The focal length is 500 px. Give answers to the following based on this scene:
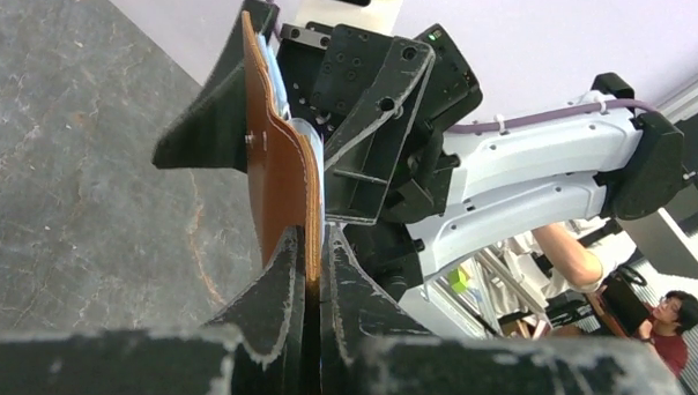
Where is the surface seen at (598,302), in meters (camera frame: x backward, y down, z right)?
(-3.274, 0.659, 1.570)

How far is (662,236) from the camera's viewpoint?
103.0 centimetres

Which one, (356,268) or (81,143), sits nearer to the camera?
(356,268)

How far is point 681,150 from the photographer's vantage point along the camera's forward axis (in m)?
0.47

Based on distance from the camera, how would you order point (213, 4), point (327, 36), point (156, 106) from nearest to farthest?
1. point (327, 36)
2. point (156, 106)
3. point (213, 4)

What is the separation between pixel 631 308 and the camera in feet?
10.53

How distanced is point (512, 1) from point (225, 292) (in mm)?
546

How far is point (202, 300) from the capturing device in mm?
444

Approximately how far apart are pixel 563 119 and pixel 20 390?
0.48m

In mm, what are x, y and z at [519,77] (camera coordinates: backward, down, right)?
(-750, -179, 253)

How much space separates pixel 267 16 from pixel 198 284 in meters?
0.27

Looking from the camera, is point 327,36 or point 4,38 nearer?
point 327,36

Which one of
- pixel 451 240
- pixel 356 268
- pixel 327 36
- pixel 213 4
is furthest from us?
pixel 213 4

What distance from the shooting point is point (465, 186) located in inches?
17.16

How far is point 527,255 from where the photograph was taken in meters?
1.54

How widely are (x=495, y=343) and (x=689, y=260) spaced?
1173 millimetres

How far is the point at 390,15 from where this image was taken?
0.986 feet

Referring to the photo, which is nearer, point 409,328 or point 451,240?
point 409,328

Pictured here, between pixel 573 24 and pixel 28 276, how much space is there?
723 mm

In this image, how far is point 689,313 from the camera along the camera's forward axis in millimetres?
3296

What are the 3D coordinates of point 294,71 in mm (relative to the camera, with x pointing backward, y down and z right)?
(-302, -78, -34)

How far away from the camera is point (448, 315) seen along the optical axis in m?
0.91

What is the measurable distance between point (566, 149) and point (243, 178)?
38.0cm
